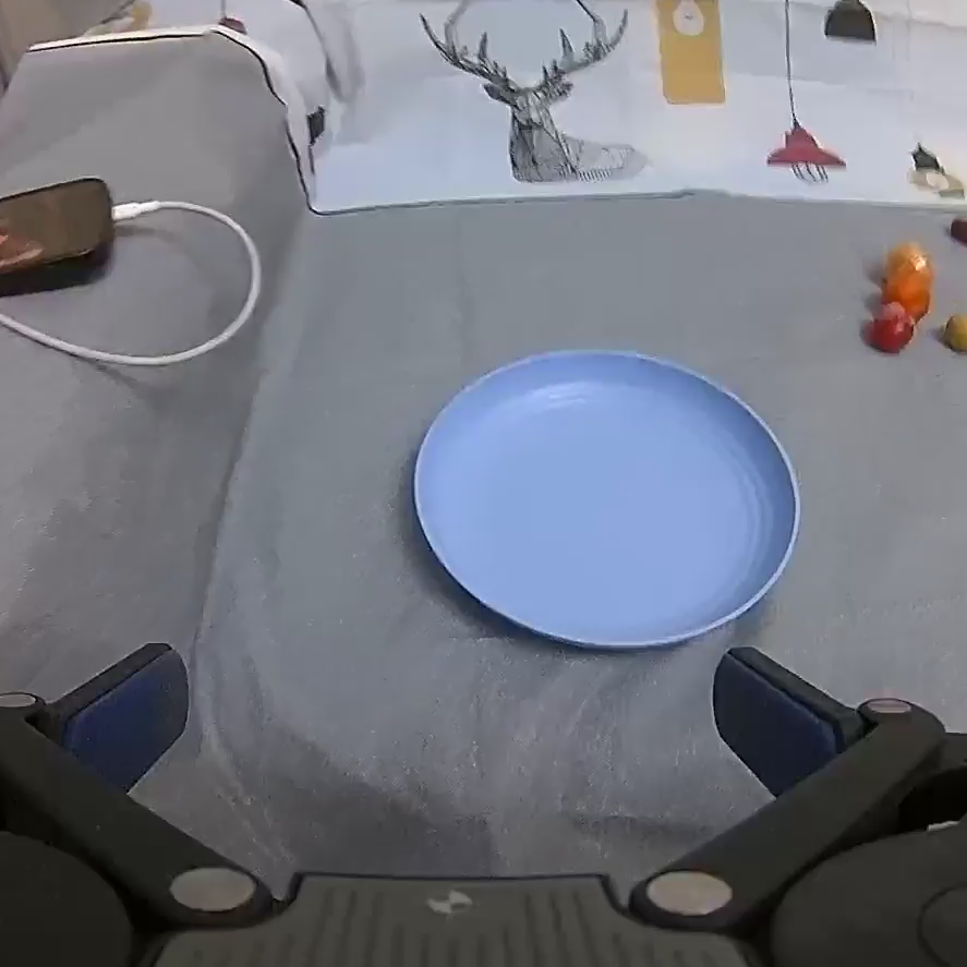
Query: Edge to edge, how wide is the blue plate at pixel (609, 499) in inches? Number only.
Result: 7.9
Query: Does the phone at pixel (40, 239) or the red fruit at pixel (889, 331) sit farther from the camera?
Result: red fruit
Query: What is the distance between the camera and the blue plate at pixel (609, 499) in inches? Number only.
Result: 16.7
